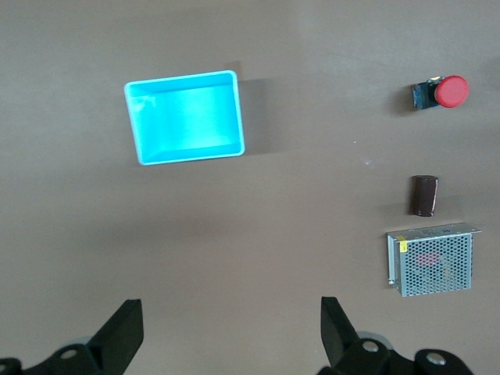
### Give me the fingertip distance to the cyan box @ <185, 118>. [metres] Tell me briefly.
Estimated at 0.359 m.

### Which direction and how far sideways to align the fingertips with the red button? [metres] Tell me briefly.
Probably 0.257 m to the right.

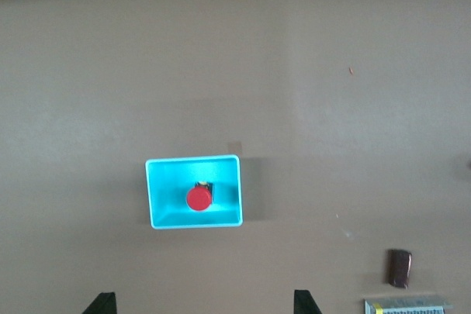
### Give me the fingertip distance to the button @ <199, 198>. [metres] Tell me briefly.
Estimated at 0.295 m.

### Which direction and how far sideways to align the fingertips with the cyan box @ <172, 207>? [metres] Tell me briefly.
Probably 0.086 m to the left.

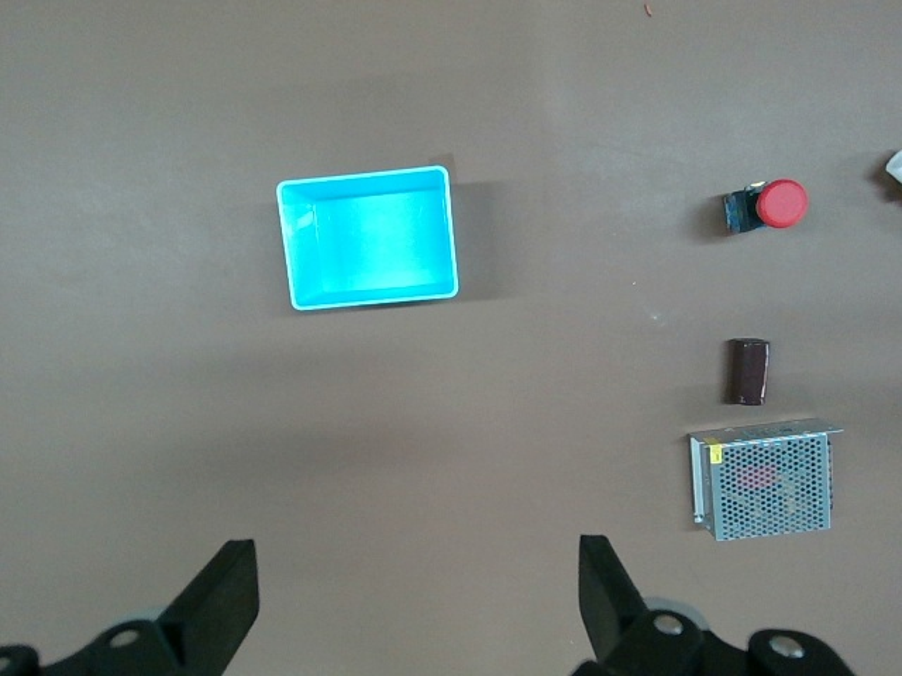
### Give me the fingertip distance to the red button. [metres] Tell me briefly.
Estimated at 0.421 m.

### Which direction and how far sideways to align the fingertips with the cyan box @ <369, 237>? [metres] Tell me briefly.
Probably 0.073 m to the left.

